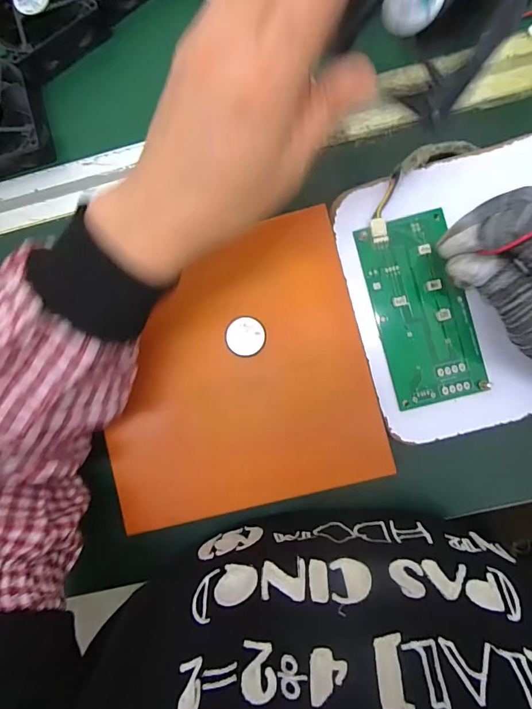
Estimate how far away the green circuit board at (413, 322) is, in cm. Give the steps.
Edge pixels: (395, 219), (444, 402)
Real size: about 13.6 cm
Apparent size = sqrt((444 - 395)^2 + (402 - 219)^2) = 189 px
Focal length: about 420 px
Depth = focal length * real size / apparent size = 420 * 13.6 / 189 = 30.2 cm
